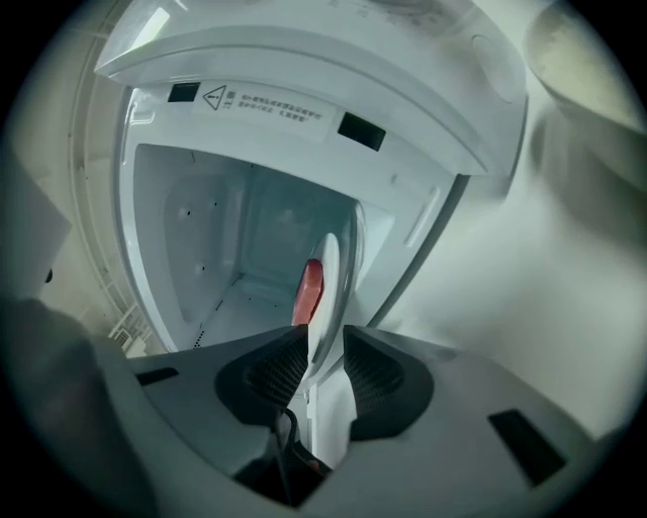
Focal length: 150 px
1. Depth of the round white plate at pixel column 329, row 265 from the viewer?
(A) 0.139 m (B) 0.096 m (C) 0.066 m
A
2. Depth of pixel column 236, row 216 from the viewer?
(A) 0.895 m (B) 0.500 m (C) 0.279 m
C
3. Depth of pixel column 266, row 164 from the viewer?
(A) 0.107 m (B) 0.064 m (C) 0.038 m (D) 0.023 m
B
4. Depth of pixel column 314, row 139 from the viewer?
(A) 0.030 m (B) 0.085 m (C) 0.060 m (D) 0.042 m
C
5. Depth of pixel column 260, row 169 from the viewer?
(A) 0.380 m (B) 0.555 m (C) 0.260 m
C
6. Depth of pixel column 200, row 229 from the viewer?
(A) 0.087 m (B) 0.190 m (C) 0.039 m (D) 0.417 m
B
